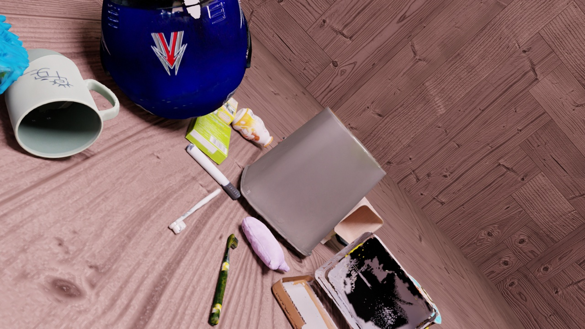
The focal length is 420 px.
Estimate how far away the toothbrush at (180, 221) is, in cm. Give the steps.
Opposite edges: (170, 229), (221, 189)
True size across the line of sight ≈ 9.7 cm
Size in pixels = sqrt((221 - 170)^2 + (229 - 189)^2) = 65 px
Depth = focal length * true size / size in pixels = 420 * 9.7 / 65 = 62.7 cm
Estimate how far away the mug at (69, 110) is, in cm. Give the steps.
Opposite edges: (27, 51), (114, 117)
True size across the line of sight ≈ 12.5 cm
Size in pixels = sqrt((114 - 27)^2 + (117 - 51)^2) = 109 px
Depth = focal length * true size / size in pixels = 420 * 12.5 / 109 = 48.2 cm
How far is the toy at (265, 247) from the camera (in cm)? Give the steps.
Opposite edges: (245, 217), (285, 272)
True size across the line of sight ≈ 10.9 cm
Size in pixels = sqrt((285 - 245)^2 + (272 - 217)^2) = 68 px
Depth = focal length * true size / size in pixels = 420 * 10.9 / 68 = 67.3 cm
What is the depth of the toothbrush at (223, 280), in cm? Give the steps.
Opposite edges: (234, 234), (211, 325)
True size across the line of sight ≈ 12.6 cm
Size in pixels = sqrt((234 - 211)^2 + (325 - 234)^2) = 94 px
Depth = focal length * true size / size in pixels = 420 * 12.6 / 94 = 56.3 cm
